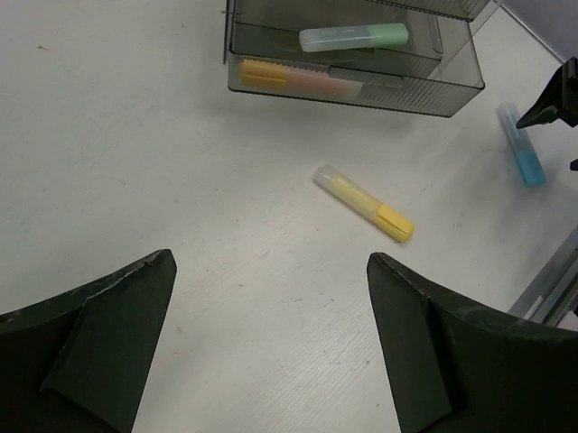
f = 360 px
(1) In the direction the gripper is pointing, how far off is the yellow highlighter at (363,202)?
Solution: Around 16.9 centimetres.
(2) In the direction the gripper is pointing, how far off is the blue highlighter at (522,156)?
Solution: Around 25.8 centimetres.
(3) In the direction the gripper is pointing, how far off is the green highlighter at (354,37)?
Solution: Around 29.3 centimetres.
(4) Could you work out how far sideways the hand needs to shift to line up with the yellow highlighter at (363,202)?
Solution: Right by 8.9 centimetres.
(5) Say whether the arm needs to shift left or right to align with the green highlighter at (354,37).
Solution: Right.
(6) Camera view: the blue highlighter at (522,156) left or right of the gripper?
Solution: Right.
